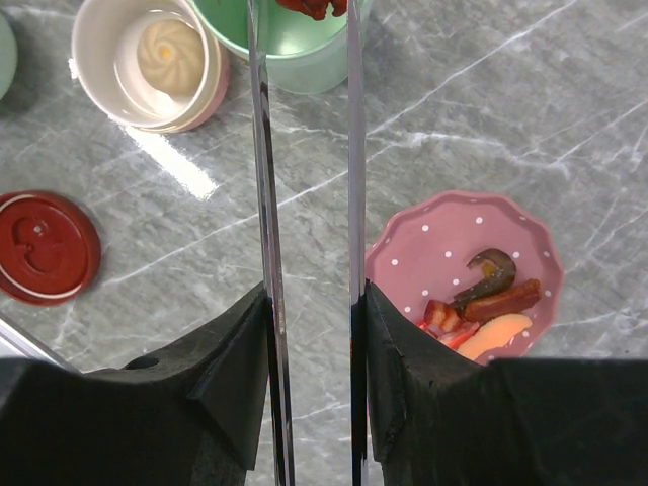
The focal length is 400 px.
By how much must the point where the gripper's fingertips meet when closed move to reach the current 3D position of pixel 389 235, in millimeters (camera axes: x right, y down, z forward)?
(60, -24, 229)

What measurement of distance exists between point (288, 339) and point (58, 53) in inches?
13.81

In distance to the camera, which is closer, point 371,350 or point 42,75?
point 371,350

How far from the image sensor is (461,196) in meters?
0.363

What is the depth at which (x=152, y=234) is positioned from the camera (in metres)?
0.401

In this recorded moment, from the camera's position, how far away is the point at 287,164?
38.0cm

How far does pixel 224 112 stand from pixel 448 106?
0.207 meters

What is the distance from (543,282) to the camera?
1.270ft

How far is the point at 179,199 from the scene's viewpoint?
39.1 cm

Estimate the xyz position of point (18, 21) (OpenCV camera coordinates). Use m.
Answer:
(-0.282, -0.197, 0.356)

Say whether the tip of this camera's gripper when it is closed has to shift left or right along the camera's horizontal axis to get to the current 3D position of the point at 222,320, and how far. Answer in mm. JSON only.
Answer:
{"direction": "left", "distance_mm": 23}

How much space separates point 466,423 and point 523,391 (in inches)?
0.46

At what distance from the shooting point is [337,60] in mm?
274

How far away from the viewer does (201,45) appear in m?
0.318

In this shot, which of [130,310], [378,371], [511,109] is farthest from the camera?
[130,310]

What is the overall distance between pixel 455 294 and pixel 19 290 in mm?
448

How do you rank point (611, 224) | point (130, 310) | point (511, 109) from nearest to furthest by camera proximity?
point (511, 109) < point (611, 224) < point (130, 310)

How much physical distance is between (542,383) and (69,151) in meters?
0.454

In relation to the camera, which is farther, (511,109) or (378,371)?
(511,109)

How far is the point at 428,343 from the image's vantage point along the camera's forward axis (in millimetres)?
88

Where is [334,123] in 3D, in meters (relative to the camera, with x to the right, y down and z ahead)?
(0.003, -0.109, 0.369)

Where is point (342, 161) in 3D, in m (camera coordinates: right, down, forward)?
(0.011, -0.075, 0.378)

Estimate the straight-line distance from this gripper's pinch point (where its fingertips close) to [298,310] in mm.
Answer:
274

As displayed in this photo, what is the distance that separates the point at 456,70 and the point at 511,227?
15.4cm

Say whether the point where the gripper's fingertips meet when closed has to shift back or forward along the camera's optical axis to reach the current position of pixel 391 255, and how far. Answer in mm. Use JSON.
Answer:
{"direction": "forward", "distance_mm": 240}

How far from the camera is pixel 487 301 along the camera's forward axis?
14.69 inches

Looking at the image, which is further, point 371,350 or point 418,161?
point 418,161
